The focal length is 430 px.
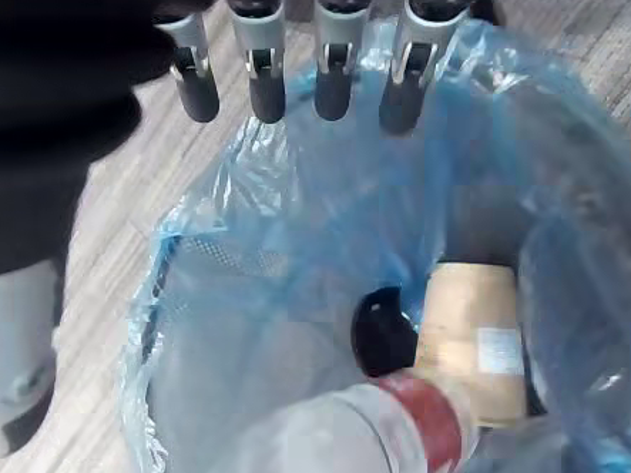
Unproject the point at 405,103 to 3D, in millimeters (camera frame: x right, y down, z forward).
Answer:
(35, -53, 173)

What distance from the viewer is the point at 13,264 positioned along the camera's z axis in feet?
0.350

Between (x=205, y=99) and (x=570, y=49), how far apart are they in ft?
1.398

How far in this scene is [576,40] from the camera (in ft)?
1.487

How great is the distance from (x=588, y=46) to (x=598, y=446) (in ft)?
1.259

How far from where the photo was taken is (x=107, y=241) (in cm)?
81.5

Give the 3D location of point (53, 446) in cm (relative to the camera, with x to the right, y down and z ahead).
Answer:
(-44.8, 36.0, 71.0)

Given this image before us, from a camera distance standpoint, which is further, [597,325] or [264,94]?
[597,325]

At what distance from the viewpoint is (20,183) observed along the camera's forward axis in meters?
0.087

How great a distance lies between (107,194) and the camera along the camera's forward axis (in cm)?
87.5

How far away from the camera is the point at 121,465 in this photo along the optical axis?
2.014 feet

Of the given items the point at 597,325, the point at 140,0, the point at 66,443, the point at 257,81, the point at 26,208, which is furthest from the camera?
the point at 66,443

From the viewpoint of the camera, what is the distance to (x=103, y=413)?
667 mm

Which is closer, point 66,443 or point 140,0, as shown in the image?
point 140,0

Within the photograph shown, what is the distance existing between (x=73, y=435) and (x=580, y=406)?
29.16 inches

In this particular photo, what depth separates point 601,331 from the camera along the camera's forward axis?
0.781ft

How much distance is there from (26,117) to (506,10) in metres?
0.539

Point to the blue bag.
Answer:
[573, 165]
